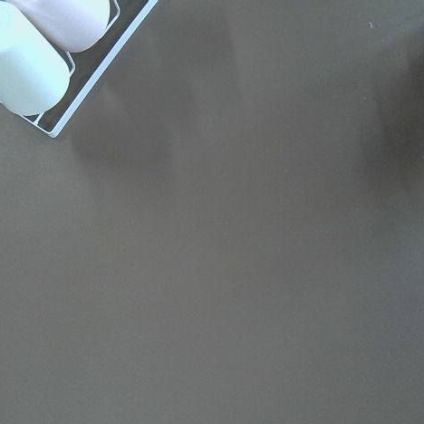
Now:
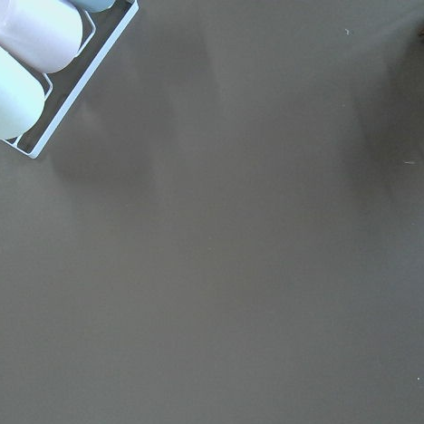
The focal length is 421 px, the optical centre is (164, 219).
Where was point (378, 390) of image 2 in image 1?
[385, 379]
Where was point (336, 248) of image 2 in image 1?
[350, 239]
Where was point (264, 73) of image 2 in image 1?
[286, 63]
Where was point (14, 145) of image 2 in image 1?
[35, 123]
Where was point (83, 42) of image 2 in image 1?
[108, 23]
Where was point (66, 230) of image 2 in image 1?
[83, 210]
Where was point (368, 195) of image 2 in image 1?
[384, 187]
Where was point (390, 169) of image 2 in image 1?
[408, 163]
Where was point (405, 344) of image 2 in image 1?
[414, 336]
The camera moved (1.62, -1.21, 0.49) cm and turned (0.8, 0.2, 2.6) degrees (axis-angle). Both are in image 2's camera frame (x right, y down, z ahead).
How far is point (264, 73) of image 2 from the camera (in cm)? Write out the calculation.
Same point in image 1: (286, 63)
Lens distortion: small
Without the rotation = (286, 63) rotated by (-0.8, -0.2, -2.6) degrees = (277, 65)
Disparity in x = 277 - 264 = 13 px
Pixels from centre = 277 - 164 = 113 px
Depth = (focal length × move right - pixels from centre × move ahead) / disparity = (421 × 1.62 - 113 × 0.49) / 13 = (682.02 - 55.37) / 13 = 626.65 / 13 = 48.2 cm
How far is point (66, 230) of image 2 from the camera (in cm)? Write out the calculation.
Same point in image 1: (83, 210)
Lens distortion: small
Without the rotation = (83, 210) rotated by (-0.8, -0.2, -2.6) degrees = (81, 220)
Disparity in x = 81 - 66 = 15 px
Pixels from centre = 81 - 164 = -83 px
Depth = (focal length × move right - pixels from centre × move ahead) / disparity = (421 × 1.62 - (-83) × 0.49) / 15 = (682.02 - (-40.67)) / 15 = 722.69 / 15 = 48.2 cm
